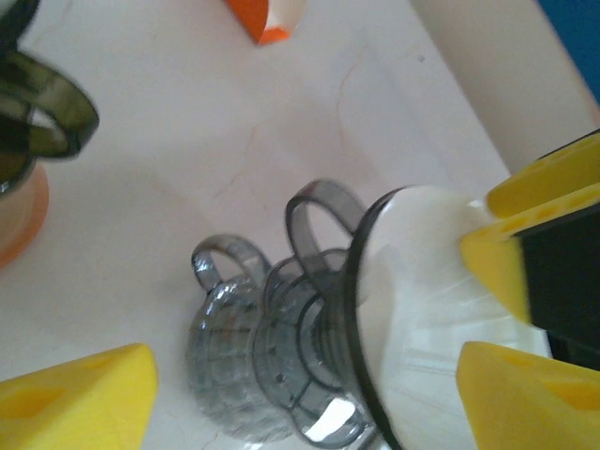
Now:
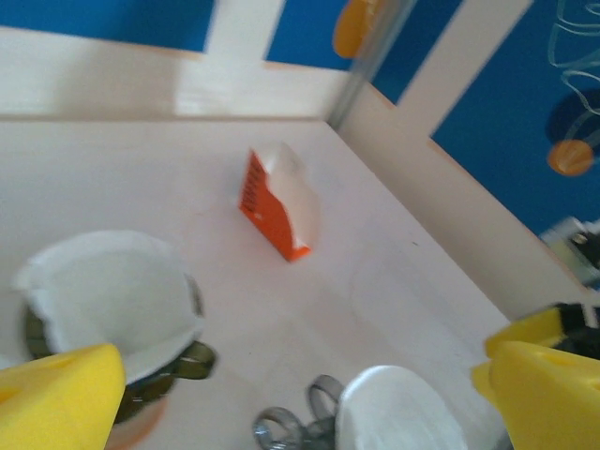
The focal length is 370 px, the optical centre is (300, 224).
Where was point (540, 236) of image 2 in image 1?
[579, 66]
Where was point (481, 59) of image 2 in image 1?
out of view
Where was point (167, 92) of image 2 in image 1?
out of view
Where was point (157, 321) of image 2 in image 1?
out of view
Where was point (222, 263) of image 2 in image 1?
[151, 25]
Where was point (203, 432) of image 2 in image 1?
[117, 264]
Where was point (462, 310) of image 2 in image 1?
[463, 148]
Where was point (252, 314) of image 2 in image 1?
[198, 109]
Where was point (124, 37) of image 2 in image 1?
out of view
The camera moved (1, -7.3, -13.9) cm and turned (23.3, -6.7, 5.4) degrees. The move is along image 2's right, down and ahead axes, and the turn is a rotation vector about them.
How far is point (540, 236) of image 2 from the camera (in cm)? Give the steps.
Match in image 1: (579, 66)
Lens distortion: small
With the camera's turn undone = (579, 66) rotated by (-23.3, 6.7, -5.4) degrees = (611, 192)
Disparity in x = 611 - 540 = 71 px
Pixels from centre = 611 - 300 = 311 px
Depth = (focal length · move right - pixels from centre · move ahead) / disparity = (370 · 1 - 311 · (-13.9)) / 71 = (370 - (-4322.9)) / 71 = 4692.9 / 71 = 66.1 cm
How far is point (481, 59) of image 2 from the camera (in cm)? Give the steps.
Match in image 1: out of view, so can't triangulate
Depth by eye ≈ 70.1 cm
